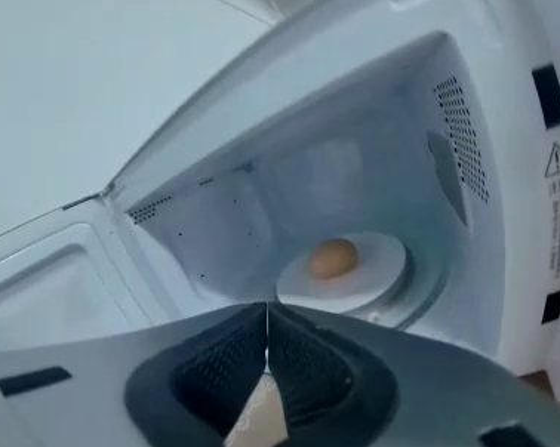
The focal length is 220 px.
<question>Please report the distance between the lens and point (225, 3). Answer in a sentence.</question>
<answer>Looking through the camera, point (225, 3) is about 1.058m away.</answer>
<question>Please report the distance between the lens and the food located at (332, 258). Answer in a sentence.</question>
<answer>Looking through the camera, the food located at (332, 258) is about 0.235m away.</answer>
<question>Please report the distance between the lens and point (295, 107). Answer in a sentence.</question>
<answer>Looking through the camera, point (295, 107) is about 0.095m away.</answer>
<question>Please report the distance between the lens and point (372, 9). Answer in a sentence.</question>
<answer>Looking through the camera, point (372, 9) is about 0.058m away.</answer>
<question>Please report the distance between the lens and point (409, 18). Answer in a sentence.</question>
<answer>Looking through the camera, point (409, 18) is about 0.055m away.</answer>
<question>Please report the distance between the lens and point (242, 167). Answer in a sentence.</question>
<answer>Looking through the camera, point (242, 167) is about 0.370m away.</answer>
